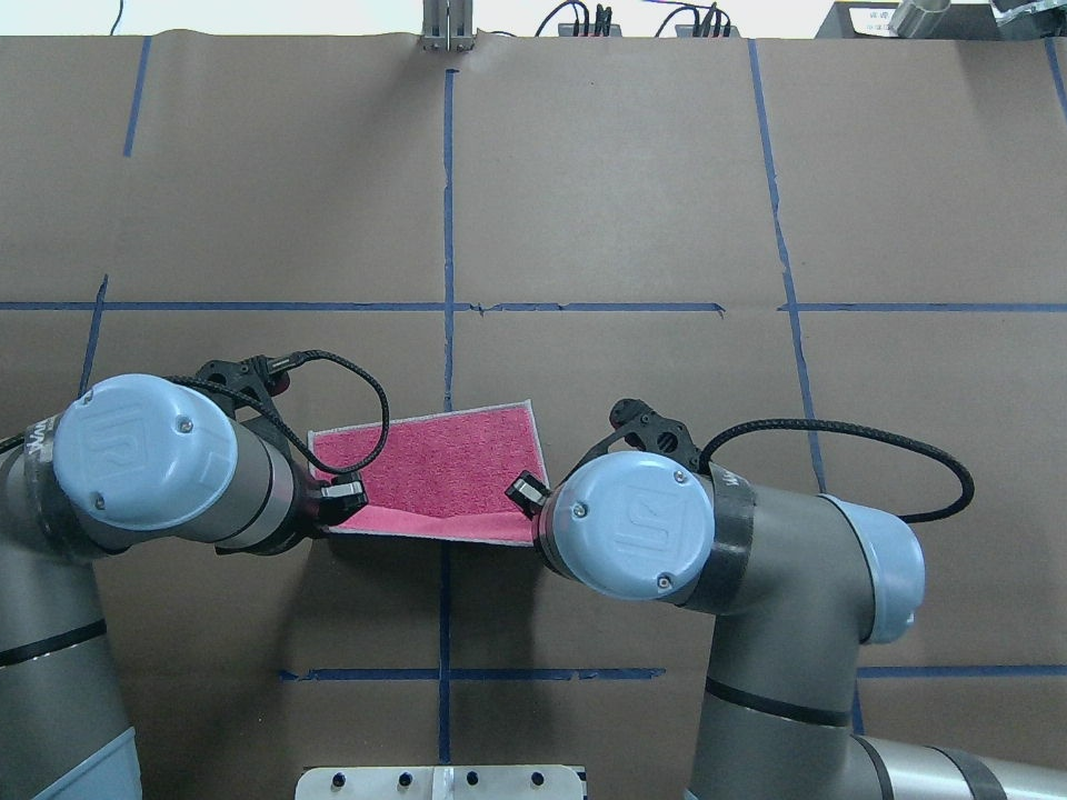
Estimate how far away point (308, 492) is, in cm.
54.1
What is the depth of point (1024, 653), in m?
0.766
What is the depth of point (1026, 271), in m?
0.922
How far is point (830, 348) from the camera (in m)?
0.885
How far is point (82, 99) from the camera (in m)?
0.993
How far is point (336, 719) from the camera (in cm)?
74.0
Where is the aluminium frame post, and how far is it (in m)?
(447, 25), 0.990 m
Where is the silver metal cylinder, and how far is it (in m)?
(913, 19), 1.078 m
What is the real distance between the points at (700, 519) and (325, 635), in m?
0.488
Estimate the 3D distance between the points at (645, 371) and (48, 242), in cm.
71.9
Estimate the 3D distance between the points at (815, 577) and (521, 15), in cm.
105.1
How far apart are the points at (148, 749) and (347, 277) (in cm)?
53.0
